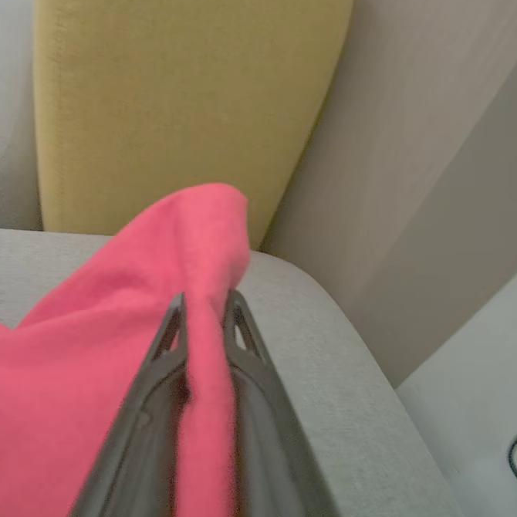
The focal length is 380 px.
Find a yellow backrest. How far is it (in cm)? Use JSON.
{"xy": [187, 80], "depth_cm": 36.1}
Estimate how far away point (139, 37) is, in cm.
32.9
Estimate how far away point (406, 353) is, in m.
0.56
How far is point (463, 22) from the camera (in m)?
0.29
